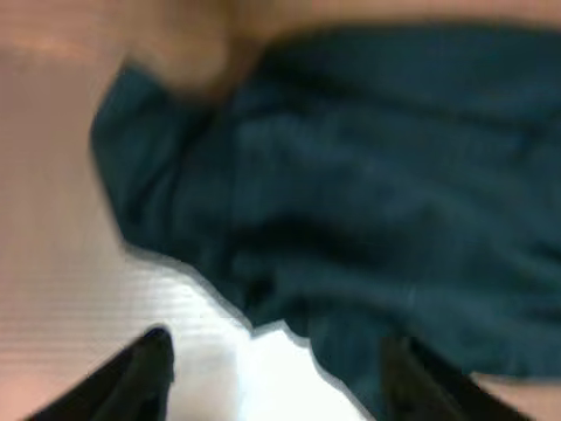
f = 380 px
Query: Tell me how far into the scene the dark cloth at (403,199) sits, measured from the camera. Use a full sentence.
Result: From the viewpoint of this photo, the dark cloth at (403,199) is 0.215 m away.
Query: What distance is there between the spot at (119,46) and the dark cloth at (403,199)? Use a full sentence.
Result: The distance of the spot at (119,46) from the dark cloth at (403,199) is about 0.176 m.
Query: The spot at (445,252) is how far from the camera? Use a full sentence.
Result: In this image, the depth of the spot at (445,252) is roughly 0.222 m.
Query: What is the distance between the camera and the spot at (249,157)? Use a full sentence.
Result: The camera depth at the spot at (249,157) is 0.204 m.
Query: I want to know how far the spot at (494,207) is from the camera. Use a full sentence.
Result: Measured from the camera, the spot at (494,207) is 0.221 m away.
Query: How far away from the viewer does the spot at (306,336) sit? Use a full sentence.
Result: The distance between the lens and the spot at (306,336) is 0.227 m.
